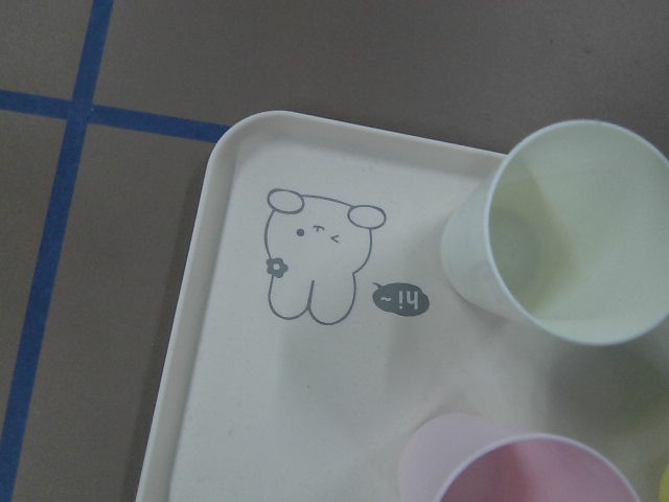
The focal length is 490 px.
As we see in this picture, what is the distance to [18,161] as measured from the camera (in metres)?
0.217

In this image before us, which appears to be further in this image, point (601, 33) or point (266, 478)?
point (601, 33)

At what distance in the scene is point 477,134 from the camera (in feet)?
0.770

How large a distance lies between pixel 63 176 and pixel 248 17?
0.113 meters

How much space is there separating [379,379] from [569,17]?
0.666ft

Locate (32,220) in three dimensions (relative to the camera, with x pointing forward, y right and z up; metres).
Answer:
(0.216, -0.135, 0.015)

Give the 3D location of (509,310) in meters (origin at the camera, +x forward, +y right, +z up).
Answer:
(0.184, 0.066, -0.021)

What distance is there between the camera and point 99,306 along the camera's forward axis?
0.704ft

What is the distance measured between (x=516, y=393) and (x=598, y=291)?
0.059 metres

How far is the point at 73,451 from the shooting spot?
0.685 feet

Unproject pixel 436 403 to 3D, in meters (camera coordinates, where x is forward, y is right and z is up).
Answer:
(0.222, 0.046, -0.068)

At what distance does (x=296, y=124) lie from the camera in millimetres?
226

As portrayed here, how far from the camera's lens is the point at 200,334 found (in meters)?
0.216

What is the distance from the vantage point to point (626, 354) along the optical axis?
0.747 ft

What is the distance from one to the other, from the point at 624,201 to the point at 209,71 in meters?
0.191

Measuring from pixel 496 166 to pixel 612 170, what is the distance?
52 millimetres

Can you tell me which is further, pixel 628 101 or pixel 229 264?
pixel 628 101

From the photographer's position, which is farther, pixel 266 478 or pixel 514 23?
pixel 514 23

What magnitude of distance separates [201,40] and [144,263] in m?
0.107

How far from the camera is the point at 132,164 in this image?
0.221m

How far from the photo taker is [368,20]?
0.236 metres
